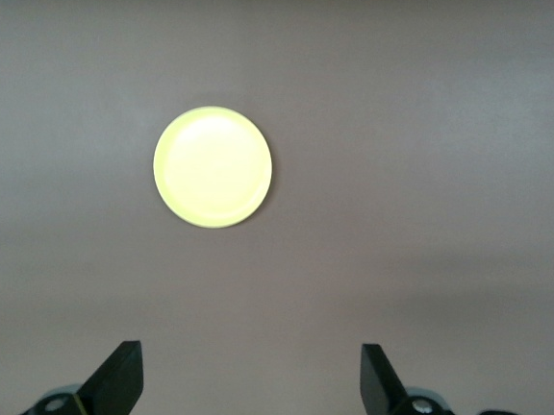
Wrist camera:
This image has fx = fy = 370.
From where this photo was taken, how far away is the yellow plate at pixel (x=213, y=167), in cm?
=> 59.9 centimeters
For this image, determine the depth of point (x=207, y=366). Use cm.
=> 63.1 centimeters
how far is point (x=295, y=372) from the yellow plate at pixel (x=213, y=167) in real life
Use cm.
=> 37.1 centimeters
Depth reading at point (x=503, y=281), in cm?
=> 59.3 centimeters
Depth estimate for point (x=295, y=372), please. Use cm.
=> 62.4 centimeters
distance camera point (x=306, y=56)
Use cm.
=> 58.2 centimeters
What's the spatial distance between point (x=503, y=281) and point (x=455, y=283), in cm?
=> 7.7 centimeters
